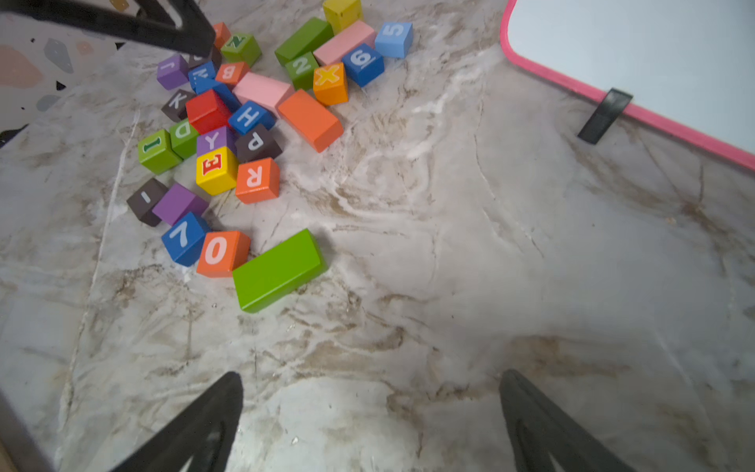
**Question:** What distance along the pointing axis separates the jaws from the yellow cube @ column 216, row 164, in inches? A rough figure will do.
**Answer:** 6 in

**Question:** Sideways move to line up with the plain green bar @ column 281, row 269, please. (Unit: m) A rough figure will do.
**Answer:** left 0.06 m

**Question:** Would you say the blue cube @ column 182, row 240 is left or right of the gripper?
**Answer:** left

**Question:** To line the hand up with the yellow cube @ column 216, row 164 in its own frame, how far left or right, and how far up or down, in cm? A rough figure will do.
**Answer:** left 13 cm and up 4 cm

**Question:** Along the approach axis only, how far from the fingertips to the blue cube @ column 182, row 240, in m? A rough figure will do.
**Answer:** 0.12 m

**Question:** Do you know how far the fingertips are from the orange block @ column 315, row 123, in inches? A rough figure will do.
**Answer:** 8 in

